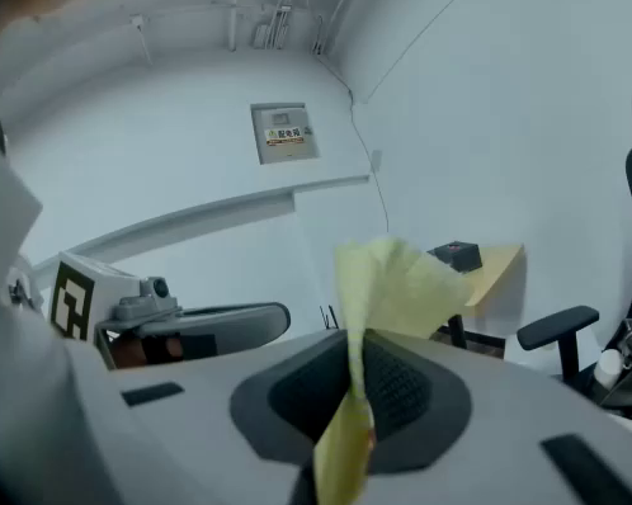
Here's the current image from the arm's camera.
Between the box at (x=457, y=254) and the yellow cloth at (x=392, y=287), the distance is 0.68 meters.
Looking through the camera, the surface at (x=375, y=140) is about 1.38 meters away.
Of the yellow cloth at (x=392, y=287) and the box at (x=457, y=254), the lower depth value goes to the yellow cloth.
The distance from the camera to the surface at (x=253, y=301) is 1.32 meters.
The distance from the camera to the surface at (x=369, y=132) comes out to 1.38 meters.
